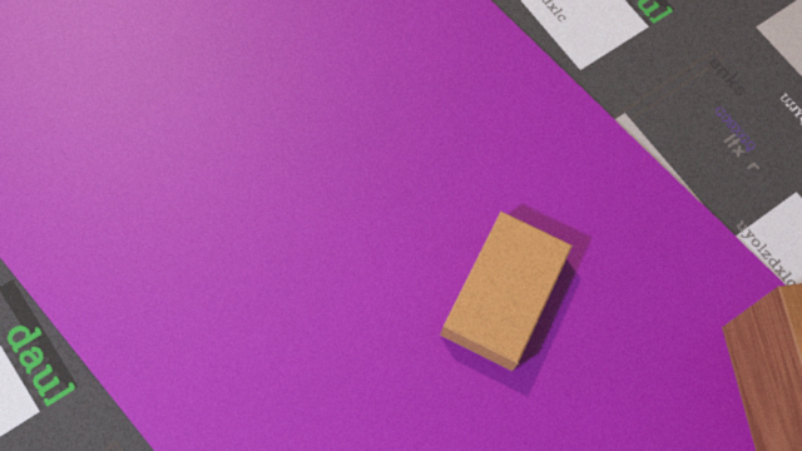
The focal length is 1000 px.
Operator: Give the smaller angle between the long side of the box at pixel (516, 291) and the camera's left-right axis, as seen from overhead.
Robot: 64 deg
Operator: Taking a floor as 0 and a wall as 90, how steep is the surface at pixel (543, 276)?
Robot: 0 deg
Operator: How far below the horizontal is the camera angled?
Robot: 69 deg
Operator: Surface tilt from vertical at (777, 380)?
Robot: 0 deg
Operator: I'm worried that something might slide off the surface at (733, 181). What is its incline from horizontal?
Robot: 0 deg
